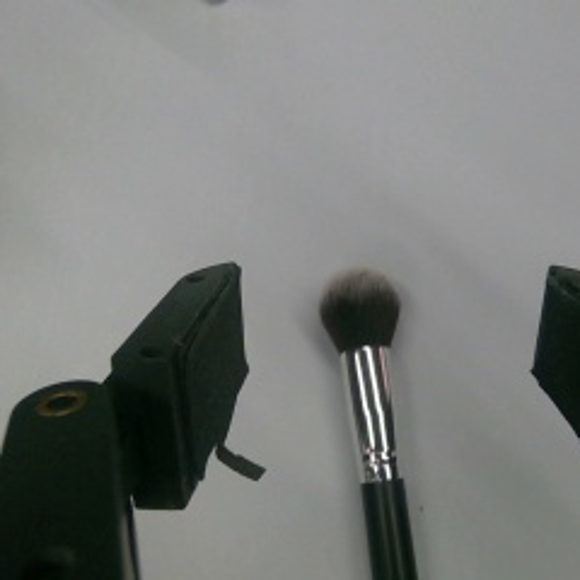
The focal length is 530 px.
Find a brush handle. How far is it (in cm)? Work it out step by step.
Pixel: (387, 518)
Opposite edges: (369, 533), (410, 528)
Size in pixels = √((410 − 369)² + (533 − 528)²) = 41 px
True size ≈ 1.5 cm
Distance = focal length × true size / size in pixels = 530 × 1.5 / 41 = 19.4 cm
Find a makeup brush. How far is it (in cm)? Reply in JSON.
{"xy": [358, 308], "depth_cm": 20.8}
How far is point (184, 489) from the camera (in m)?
0.07
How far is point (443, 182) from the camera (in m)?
0.26
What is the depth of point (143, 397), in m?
0.07
